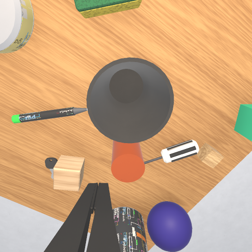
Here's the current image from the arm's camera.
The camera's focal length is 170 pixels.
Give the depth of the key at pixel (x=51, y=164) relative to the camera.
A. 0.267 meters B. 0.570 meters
A
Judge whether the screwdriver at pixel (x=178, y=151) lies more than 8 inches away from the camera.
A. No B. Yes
B
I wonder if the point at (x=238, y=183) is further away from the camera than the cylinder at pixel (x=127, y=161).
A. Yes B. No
A
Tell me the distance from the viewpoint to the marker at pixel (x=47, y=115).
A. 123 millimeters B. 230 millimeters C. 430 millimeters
B
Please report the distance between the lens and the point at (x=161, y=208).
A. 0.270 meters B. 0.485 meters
A
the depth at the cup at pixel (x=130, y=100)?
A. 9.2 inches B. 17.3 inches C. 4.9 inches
A
